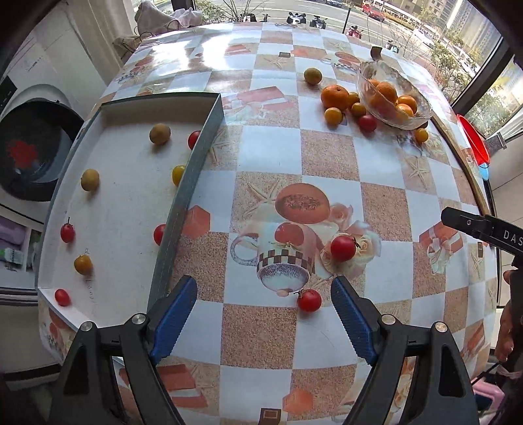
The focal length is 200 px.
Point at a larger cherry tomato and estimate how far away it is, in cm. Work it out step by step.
Location: (342, 248)
Edge pixels: (340, 234), (346, 261)
Span in pixels = sqrt((346 - 340)**2 + (261 - 234)**2) = 28 px
Real span ~ 2.3 cm
Distance from the camera = focal length * real span / span in pixels = 200 * 2.3 / 28 = 16.4 cm
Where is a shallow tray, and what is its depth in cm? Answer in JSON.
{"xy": [182, 209], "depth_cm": 17.2}
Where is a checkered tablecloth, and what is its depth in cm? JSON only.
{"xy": [271, 154], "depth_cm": 20.5}
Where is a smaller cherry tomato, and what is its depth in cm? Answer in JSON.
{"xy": [309, 300], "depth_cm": 15.3}
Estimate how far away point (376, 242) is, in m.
0.182
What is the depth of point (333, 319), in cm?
16.3
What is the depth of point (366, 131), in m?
0.219
